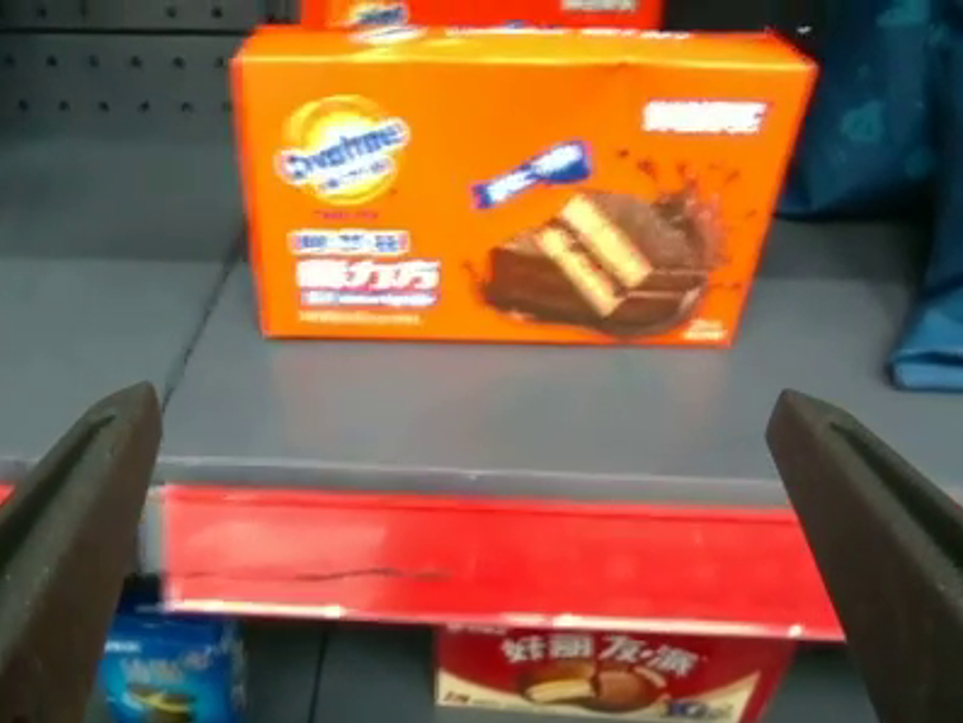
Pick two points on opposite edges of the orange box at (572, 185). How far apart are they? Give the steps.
Real size ≈ 18.7 cm
Edges: (243, 179), (777, 190)
Size in pixels = sqrt((777 - 243)^2 + (190 - 179)^2) = 534 px
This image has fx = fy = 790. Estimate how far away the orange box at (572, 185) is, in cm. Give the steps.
Distance = focal length * real size / size in pixels = 790 * 18.7 / 534 = 27.7 cm
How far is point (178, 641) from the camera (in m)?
0.558
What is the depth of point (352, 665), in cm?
69.0
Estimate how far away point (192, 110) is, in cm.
47.0
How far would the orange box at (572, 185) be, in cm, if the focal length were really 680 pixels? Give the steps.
Distance = focal length * real size / size in pixels = 680 * 18.7 / 534 = 23.8 cm
